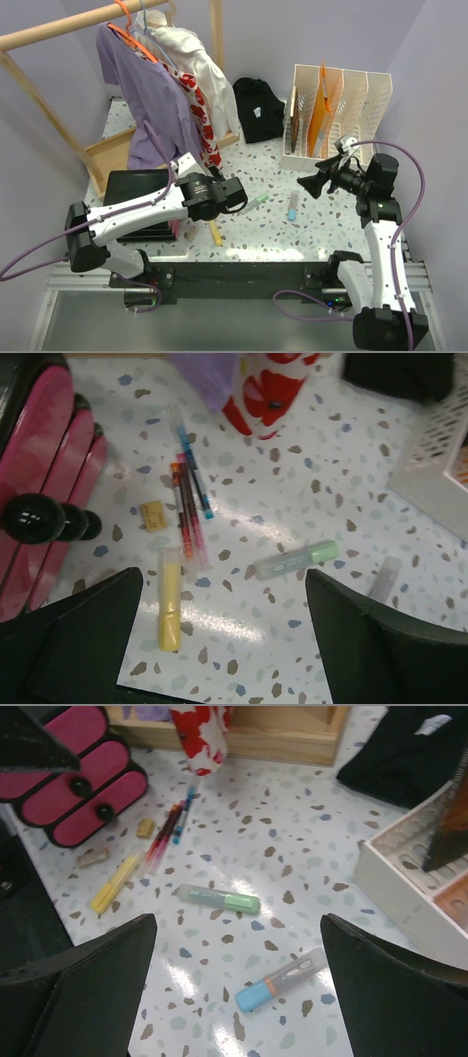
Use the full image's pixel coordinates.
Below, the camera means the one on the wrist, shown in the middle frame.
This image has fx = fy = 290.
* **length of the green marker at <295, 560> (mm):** 114
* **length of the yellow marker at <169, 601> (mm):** 117
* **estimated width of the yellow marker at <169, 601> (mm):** 23
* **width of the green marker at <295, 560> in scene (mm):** 25
